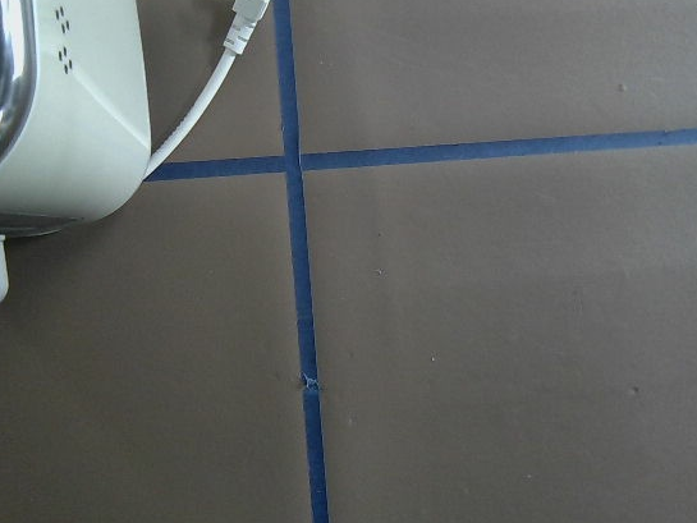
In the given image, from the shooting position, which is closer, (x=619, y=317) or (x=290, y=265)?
(x=290, y=265)

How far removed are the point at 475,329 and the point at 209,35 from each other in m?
0.237

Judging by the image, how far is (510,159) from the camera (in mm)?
366

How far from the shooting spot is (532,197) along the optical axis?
1.209ft

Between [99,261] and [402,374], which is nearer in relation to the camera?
[99,261]

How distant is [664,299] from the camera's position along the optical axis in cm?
38.1

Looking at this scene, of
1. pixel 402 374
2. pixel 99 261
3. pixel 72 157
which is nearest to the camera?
pixel 72 157

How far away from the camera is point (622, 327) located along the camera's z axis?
0.380 metres

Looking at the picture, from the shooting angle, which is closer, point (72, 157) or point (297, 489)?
point (72, 157)

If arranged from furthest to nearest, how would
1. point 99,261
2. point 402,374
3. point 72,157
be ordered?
point 402,374 → point 99,261 → point 72,157

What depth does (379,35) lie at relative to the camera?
0.352 metres

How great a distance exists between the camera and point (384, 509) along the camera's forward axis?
37.1 cm

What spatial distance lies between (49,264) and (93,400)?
0.084m

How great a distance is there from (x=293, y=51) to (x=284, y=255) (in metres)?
0.120

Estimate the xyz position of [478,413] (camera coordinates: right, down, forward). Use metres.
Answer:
(0.081, 0.095, 0.374)

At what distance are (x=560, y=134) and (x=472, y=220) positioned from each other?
0.250 ft

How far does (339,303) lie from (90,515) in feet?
0.637

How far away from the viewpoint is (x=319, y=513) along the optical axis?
1.203 ft

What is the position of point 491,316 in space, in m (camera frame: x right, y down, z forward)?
(0.089, 0.034, 0.371)

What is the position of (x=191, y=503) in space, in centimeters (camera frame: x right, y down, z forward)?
(-9.5, 14.5, 35.8)

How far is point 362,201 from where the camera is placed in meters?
0.358

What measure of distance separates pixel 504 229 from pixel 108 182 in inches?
9.01

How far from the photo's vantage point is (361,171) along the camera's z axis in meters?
0.357
